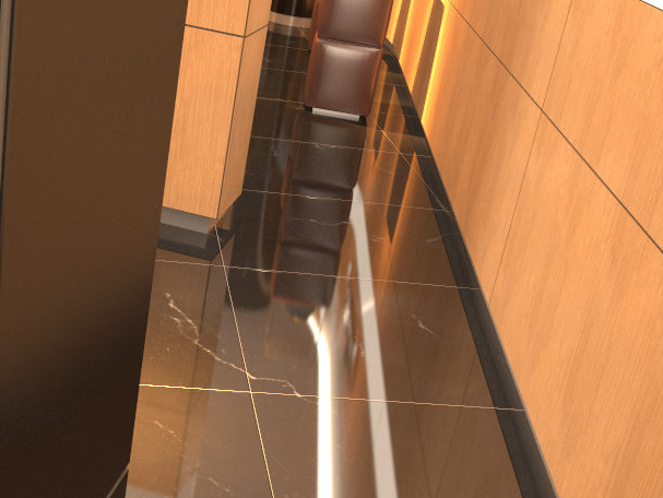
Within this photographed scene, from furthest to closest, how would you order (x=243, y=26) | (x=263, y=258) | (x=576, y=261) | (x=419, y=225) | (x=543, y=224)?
(x=419, y=225)
(x=263, y=258)
(x=243, y=26)
(x=543, y=224)
(x=576, y=261)

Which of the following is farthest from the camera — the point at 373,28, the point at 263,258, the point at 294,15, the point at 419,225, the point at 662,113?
the point at 294,15

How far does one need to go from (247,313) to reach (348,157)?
2380 mm

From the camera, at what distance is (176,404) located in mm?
3085

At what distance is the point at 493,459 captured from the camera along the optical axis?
10.3 ft

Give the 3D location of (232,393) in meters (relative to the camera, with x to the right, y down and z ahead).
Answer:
(-0.33, 0.48, 3.21)

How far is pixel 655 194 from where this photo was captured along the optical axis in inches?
98.8

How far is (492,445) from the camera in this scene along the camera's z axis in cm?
323

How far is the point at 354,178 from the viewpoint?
5597 mm

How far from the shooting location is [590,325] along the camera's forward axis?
2818mm

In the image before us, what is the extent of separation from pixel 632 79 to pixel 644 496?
3.87 feet

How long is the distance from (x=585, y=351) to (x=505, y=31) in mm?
2167

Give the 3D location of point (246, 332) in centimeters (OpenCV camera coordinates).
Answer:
(-32, 31, 362)

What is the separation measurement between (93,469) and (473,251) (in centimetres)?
349

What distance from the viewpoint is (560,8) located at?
3.67m

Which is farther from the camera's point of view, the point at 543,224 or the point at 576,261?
the point at 543,224

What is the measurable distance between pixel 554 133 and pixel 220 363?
1.43 meters

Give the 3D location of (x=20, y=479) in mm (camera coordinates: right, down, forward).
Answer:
(-280, 208, 861)

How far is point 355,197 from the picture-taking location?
5296 mm

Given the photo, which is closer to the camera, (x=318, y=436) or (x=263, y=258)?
(x=318, y=436)

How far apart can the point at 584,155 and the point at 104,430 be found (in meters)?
2.34

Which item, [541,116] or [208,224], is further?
[208,224]

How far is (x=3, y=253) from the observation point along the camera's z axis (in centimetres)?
71
